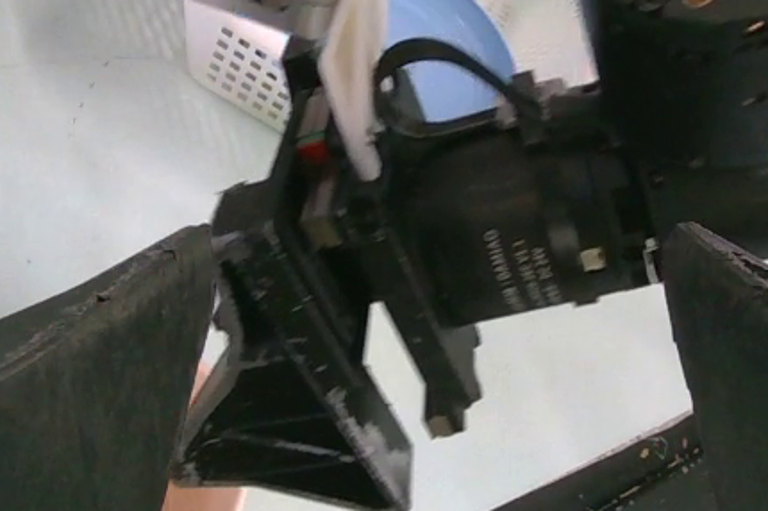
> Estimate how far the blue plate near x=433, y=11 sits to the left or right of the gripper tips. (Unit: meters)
0.008 m left
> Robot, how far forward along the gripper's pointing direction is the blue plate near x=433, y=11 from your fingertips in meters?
0.371 m
